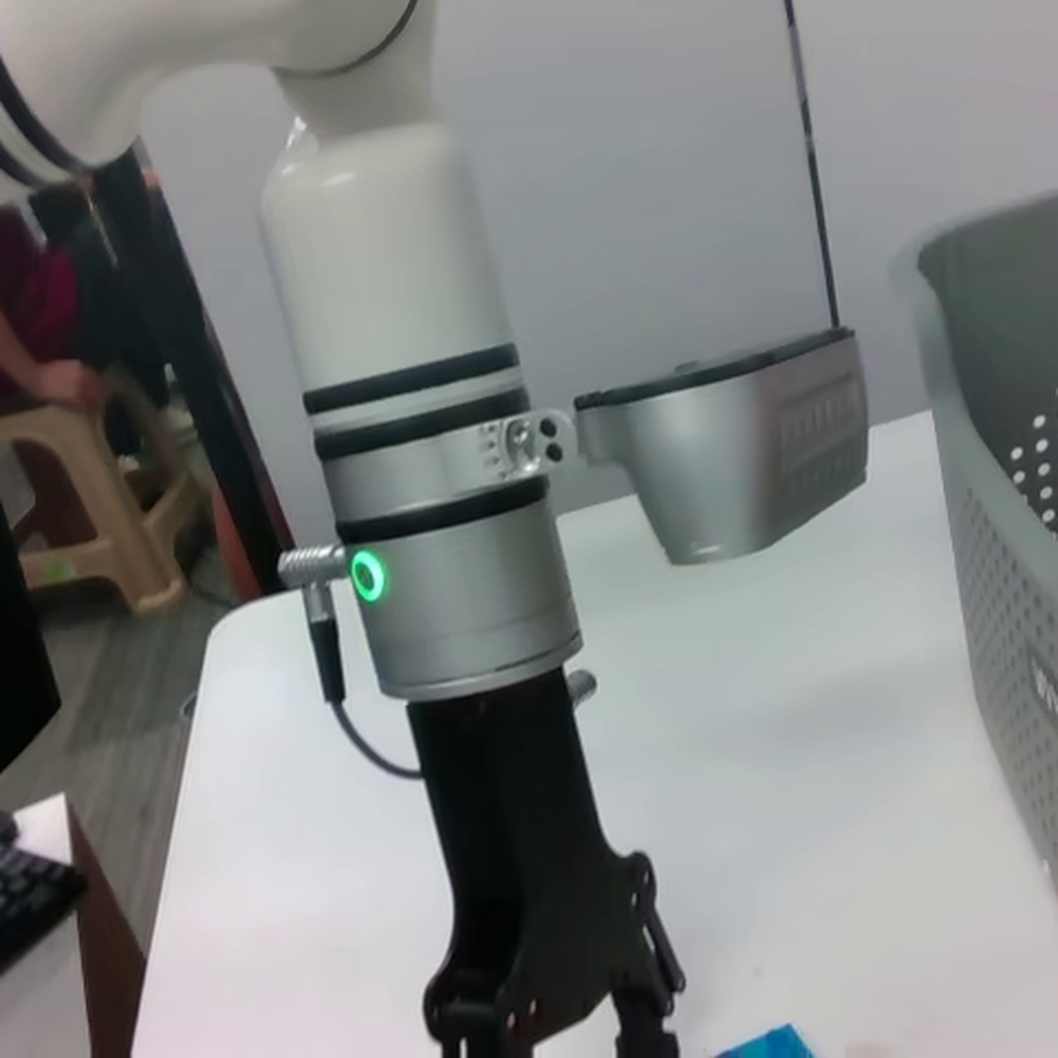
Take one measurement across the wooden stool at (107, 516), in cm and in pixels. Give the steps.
True size: about 43.6 cm
Opposite edges: (65, 410), (145, 610)
Apparent size = sqrt((145 - 65)^2 + (610 - 410)^2) = 215 px
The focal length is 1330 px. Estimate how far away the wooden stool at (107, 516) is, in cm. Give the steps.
Distance = focal length * true size / apparent size = 1330 * 43.6 / 215 = 269.7 cm
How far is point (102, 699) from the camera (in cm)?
240.5
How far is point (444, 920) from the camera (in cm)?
52.4
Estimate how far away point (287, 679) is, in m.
0.719
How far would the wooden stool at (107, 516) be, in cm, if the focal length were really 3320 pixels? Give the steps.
Distance = focal length * true size / apparent size = 3320 * 43.6 / 215 = 673.3 cm
